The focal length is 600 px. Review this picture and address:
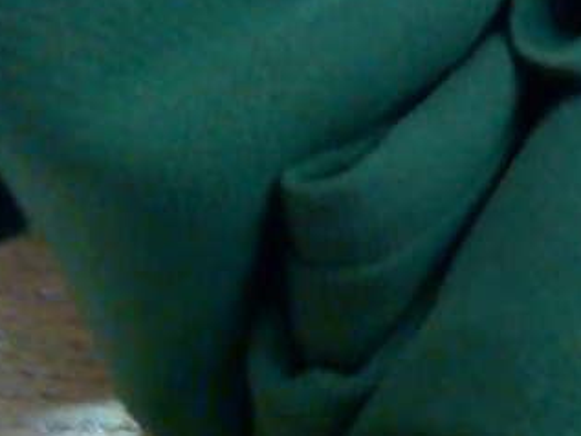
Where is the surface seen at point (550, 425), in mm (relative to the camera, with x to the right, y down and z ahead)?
(21, 17, 45)

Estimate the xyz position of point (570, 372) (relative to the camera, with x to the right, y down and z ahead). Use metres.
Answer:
(0.023, 0.013, 0.046)

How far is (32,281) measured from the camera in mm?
81

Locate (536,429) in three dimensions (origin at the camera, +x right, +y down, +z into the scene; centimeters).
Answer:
(1.9, 1.7, 4.5)

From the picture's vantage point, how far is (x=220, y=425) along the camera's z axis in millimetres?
66

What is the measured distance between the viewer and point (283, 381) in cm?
5.9

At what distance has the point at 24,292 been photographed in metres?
0.081

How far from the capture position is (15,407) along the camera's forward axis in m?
0.088

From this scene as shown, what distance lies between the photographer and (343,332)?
0.189ft

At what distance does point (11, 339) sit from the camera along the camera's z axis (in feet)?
0.274

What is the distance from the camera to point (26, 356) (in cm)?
8.5

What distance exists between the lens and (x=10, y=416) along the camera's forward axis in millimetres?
88
